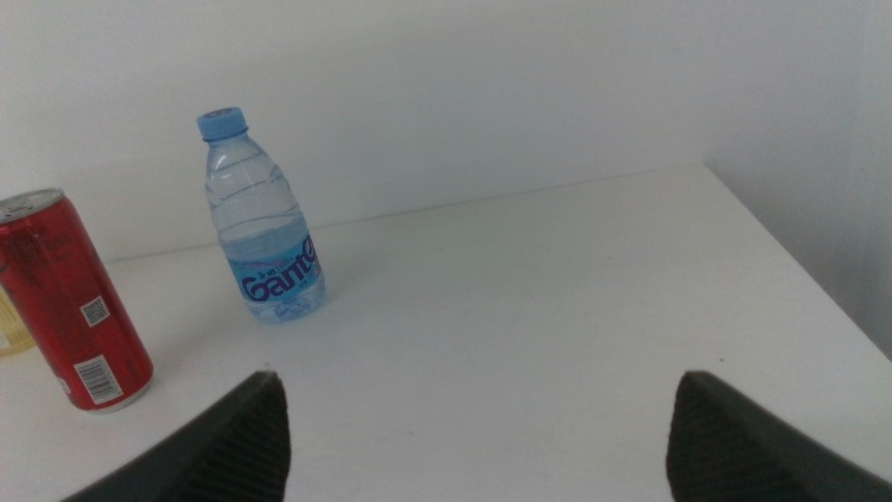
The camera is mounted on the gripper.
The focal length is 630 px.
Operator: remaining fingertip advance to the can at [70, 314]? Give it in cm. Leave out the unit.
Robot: 26.6
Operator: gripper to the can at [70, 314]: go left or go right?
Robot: left
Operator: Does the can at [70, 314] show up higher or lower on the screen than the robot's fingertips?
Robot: higher
